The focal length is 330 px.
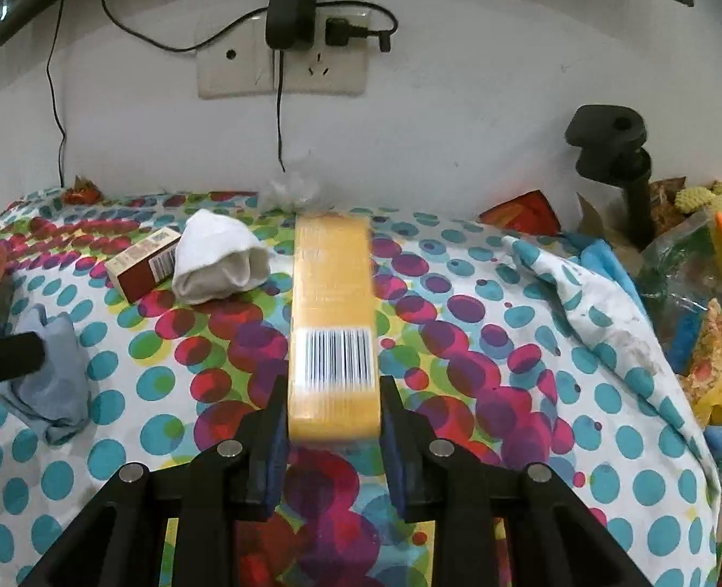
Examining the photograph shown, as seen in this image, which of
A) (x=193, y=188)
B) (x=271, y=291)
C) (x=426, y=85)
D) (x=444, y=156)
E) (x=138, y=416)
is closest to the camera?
(x=138, y=416)

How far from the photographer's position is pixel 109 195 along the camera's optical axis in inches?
13.78

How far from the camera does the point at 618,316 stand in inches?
7.17

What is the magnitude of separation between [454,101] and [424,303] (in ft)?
0.630

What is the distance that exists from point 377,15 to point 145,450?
1.162 feet

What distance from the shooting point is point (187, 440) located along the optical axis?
13.4 centimetres

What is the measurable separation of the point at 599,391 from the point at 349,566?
0.183 m

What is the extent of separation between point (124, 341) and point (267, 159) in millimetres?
230

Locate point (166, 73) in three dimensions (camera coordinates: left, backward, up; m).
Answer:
(0.201, -0.252, 0.239)

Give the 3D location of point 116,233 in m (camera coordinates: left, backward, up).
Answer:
(0.251, -0.272, 0.064)

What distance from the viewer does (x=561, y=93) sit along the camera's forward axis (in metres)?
0.234

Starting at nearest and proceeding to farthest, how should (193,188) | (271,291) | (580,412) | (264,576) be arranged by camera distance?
(264,576) < (580,412) < (271,291) < (193,188)

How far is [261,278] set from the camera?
0.219m

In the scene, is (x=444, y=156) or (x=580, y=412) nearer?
(x=580, y=412)

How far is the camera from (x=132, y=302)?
20.1 centimetres

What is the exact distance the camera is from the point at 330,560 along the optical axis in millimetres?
101

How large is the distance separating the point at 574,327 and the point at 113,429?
0.297 m

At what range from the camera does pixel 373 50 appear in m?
0.238

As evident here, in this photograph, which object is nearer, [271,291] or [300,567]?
[300,567]

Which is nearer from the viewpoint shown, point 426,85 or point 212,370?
point 212,370

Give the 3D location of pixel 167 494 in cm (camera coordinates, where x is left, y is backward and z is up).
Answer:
(4.6, -5.9, -4.9)

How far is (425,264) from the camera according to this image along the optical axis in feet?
0.862
